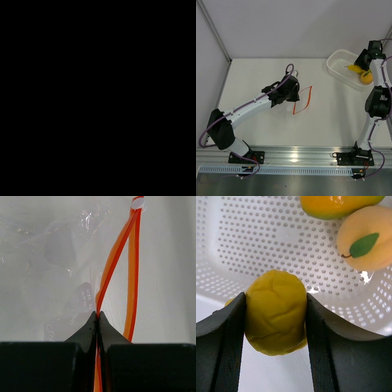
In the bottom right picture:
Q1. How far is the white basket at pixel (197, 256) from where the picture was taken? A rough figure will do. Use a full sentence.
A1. From where the picture was taken, the white basket at pixel (197, 256) is about 32 cm away.

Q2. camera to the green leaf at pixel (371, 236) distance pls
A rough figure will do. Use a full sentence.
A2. Seen from the camera, the green leaf at pixel (371, 236) lies at a depth of 18 cm.

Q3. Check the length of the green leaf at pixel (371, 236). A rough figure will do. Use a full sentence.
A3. The longest side of the green leaf at pixel (371, 236) is approximately 4 cm.

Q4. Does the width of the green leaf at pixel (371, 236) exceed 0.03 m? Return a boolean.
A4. false

